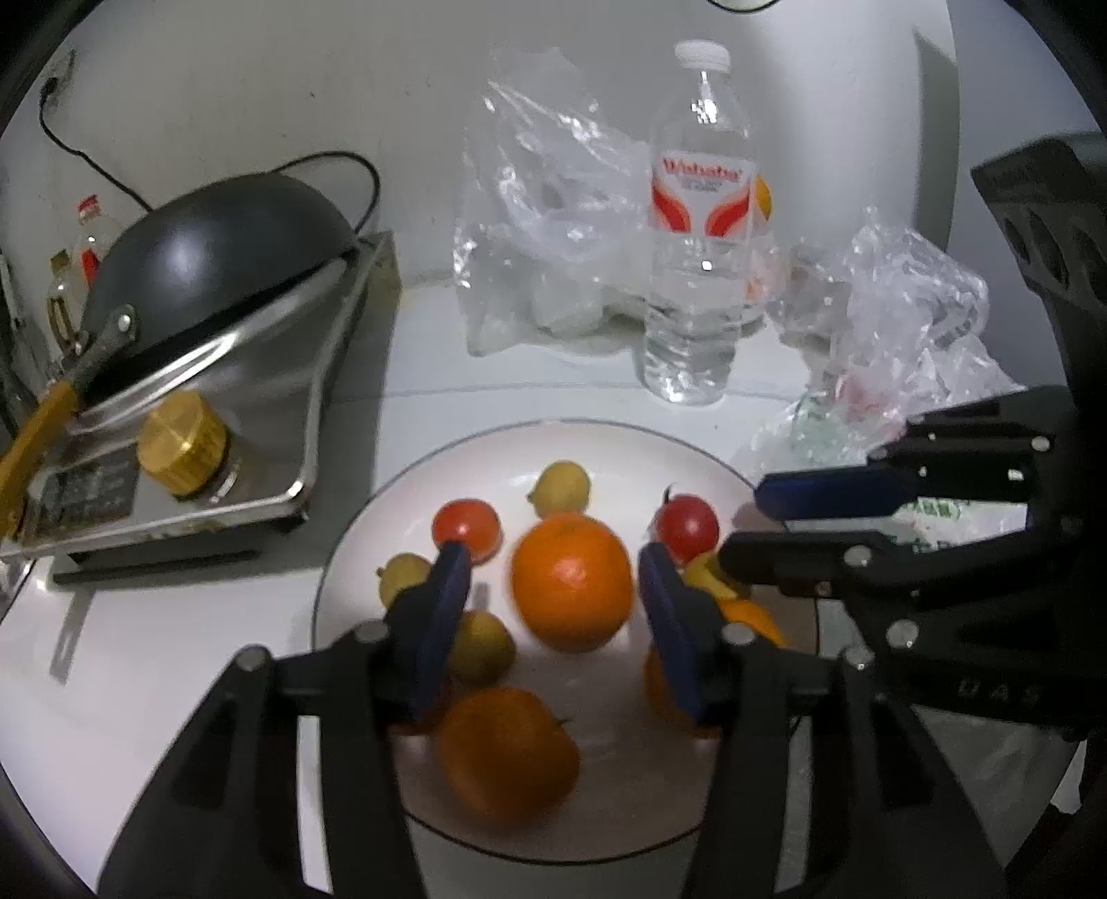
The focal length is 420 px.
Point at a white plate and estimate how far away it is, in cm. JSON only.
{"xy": [640, 794], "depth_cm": 9.1}
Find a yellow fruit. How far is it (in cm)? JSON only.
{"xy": [482, 653], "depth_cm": 11.8}
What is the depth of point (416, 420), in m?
0.262
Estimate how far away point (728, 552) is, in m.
0.118
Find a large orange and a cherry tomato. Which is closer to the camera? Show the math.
Large orange: at (571, 569), depth: about 11.5 cm
Cherry tomato: at (470, 523), depth: about 15.8 cm
Comparison: 11.5 < 15.8
Closer: large orange
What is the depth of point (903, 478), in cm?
9.7
